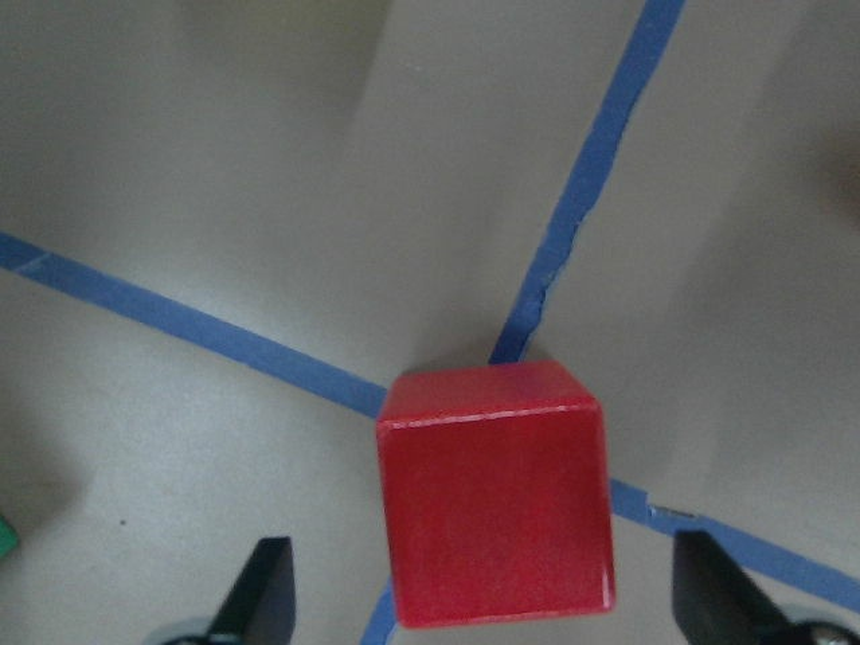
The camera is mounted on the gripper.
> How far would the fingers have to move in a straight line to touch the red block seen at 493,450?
0.041 m
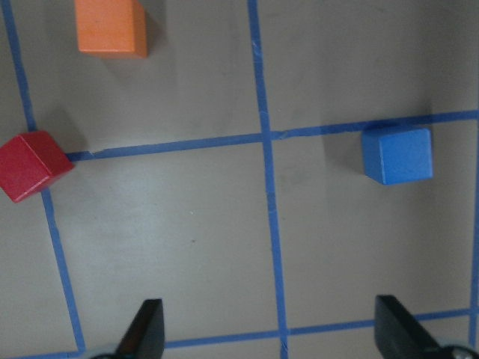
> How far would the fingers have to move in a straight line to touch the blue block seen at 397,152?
0.238 m
